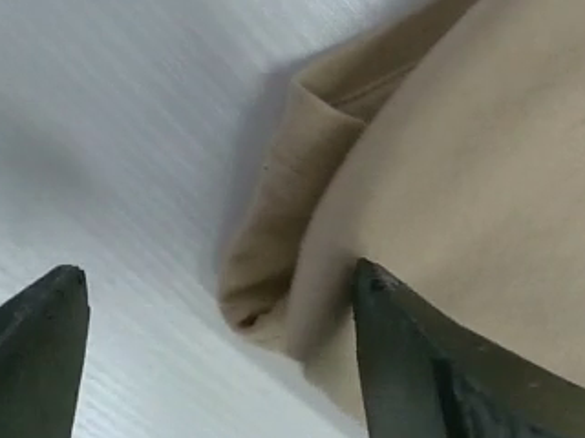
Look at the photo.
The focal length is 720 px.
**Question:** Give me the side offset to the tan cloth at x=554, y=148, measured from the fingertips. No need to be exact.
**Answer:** Right 7 cm.

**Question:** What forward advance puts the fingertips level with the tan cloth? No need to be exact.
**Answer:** Approx. 3 cm.

